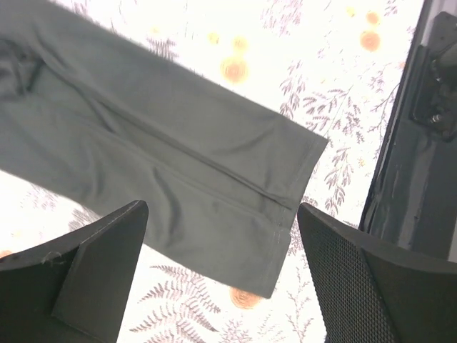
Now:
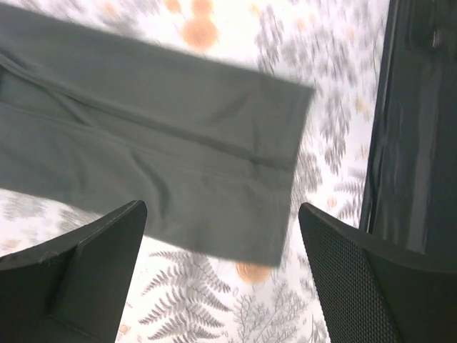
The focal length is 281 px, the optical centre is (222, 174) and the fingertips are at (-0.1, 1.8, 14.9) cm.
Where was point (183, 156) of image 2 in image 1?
[200, 179]
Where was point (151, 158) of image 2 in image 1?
[169, 176]
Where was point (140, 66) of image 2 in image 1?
[172, 87]
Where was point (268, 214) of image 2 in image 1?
[267, 248]
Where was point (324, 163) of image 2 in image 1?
[324, 207]
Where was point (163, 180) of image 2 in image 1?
[177, 199]
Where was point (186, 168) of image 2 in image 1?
[200, 191]
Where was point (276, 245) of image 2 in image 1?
[270, 278]
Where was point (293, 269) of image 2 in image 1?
[280, 303]
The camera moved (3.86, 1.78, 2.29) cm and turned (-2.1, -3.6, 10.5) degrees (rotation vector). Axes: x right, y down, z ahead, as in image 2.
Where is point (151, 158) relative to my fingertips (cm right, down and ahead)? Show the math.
Match in image 1: (169, 176)
Lens distortion: small
With the camera's turn undone = (169, 176) rotated by (2.1, 3.6, -10.5) degrees = (187, 174)
Parallax in x = 187 - 151 = 36 px
Pixels from centre = 187 - 222 = -35 px
Depth = (focal length * move right - pixels from centre * move ahead) / parallax = (281 * 3.86 - (-35) * 2.29) / 36 = (1084.66 - (-80.15)) / 36 = 1164.81 / 36 = 32.4 cm
Right of the camera = (x - centre x) * depth / focal length = (151 - 222) * 32.4 / 281 = -8.2 cm
Down from the camera = (y - centre y) * depth / focal length = (158 - 174) * 32.4 / 281 = -1.8 cm
Offset = (right, down, depth) - fingertips = (-8.2, -1.8, 32.4) - (-0.1, 1.8, 14.9) = (-8.1, -3.6, 17.5) cm
Between the fingers? no
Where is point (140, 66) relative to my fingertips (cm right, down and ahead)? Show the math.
Match in image 1: (172, 87)
Lens distortion: small
With the camera's turn undone = (172, 87) rotated by (2.1, 3.6, -10.5) degrees = (174, 86)
Parallax in x = 174 - 140 = 34 px
Pixels from centre = 174 - 222 = -48 px
Depth = (focal length * move right - pixels from centre * move ahead) / parallax = (281 * 3.86 - (-48) * 2.29) / 34 = (1084.66 - (-109.92)) / 34 = 1194.58 / 34 = 35.1 cm
Right of the camera ~ -10.4 cm
Down from the camera ~ -13.5 cm
Offset = (right, down, depth) - fingertips = (-10.4, -13.5, 35.1) - (-0.1, 1.8, 14.9) = (-10.3, -15.3, 20.2) cm
Between the fingers? no
